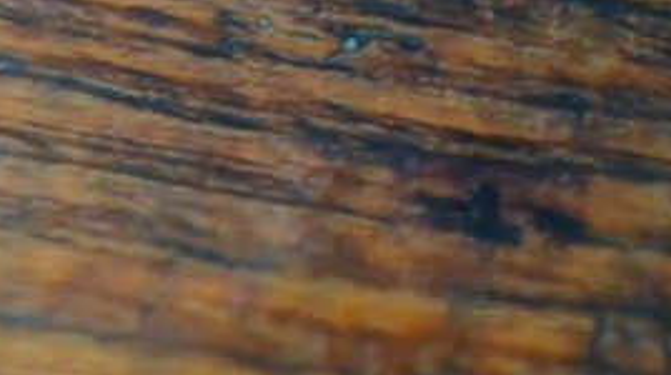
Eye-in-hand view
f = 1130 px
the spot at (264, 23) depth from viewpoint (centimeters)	30
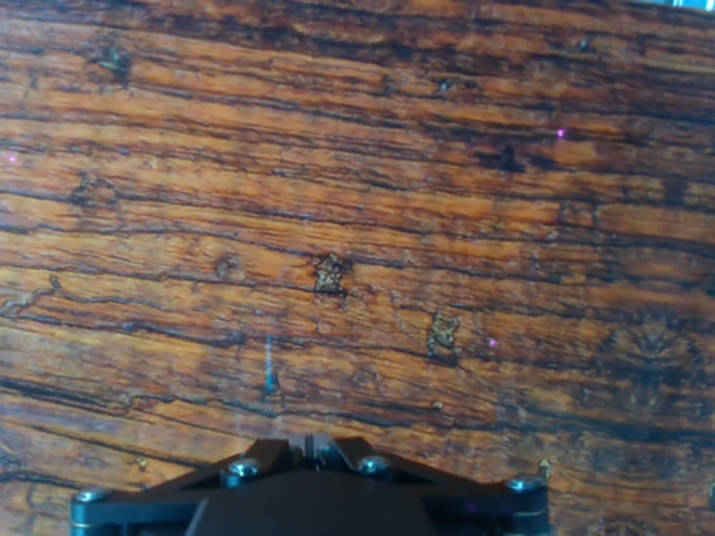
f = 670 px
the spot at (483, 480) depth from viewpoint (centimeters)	41
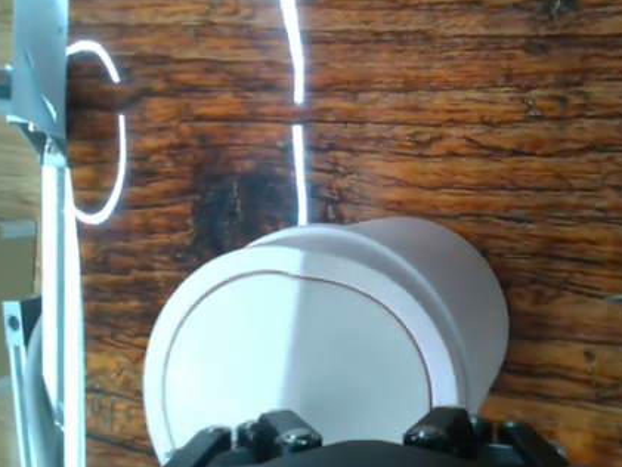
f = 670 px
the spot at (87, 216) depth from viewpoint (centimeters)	52
